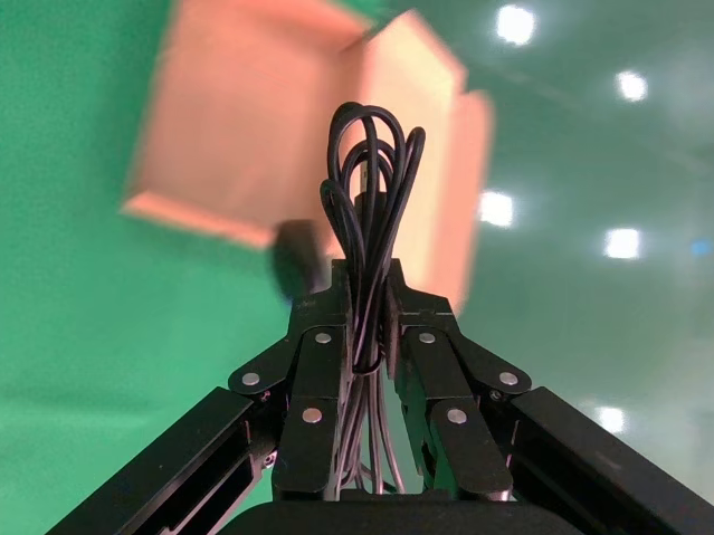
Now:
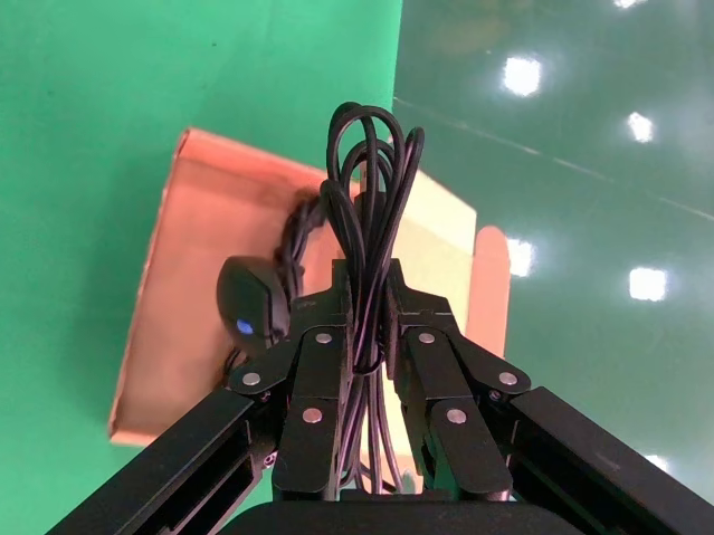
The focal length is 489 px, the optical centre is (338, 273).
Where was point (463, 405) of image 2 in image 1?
on the gripper
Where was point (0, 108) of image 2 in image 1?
out of view
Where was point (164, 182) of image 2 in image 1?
out of view
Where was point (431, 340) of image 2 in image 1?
on the gripper
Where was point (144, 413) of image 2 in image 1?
[151, 202]
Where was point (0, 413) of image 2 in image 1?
[22, 182]
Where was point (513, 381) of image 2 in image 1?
on the gripper
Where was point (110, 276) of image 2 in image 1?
[119, 74]
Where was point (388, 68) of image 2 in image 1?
out of view
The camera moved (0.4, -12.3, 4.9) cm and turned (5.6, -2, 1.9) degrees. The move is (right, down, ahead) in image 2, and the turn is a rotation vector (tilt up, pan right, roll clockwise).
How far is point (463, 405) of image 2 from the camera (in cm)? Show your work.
Match in image 1: it moves with the camera, so can't triangulate
Depth: about 9.0 cm
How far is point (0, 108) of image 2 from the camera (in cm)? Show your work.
Match in image 1: out of view, so can't triangulate
Depth: about 36.4 cm
